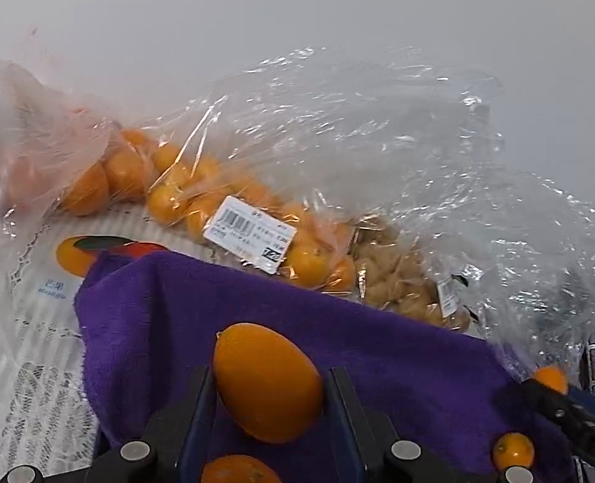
Is the bagged oranges seen at (x=200, y=202) less than 6 inches out from the lens?
a: No
b: Yes
a
What's the range from the camera to the egg-shaped orange fruit seen at (x=269, y=382)?
a: 7.4 inches
b: 4.2 inches
b
How far into the scene is the purple towel seen at (x=401, y=365), counting from the camera?
a: 10.0 inches
b: 18.7 inches
a
What's the z-distance of point (x=530, y=51) from the camera?
a: 6.8 inches
b: 12.5 inches
c: 3.7 inches
b
